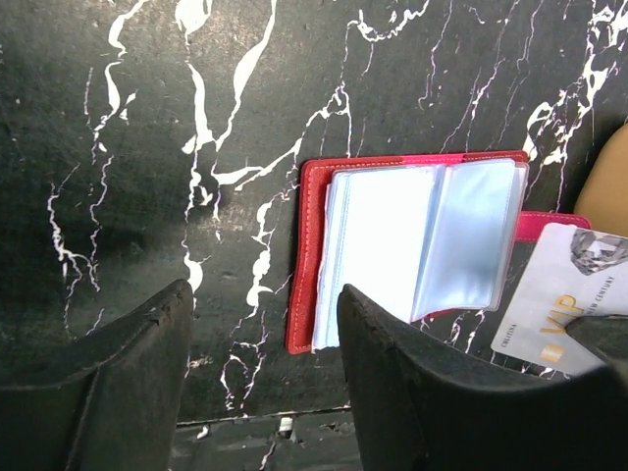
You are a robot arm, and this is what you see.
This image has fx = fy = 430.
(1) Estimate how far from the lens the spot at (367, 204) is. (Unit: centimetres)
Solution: about 20.6 centimetres
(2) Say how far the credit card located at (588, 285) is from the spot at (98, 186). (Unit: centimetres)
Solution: about 21.4 centimetres
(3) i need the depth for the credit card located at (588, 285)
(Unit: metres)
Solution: about 0.205 metres
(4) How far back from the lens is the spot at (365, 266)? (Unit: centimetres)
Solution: about 22.0 centimetres
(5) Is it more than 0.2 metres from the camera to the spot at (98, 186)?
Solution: no
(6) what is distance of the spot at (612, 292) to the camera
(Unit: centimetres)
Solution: about 20.3 centimetres
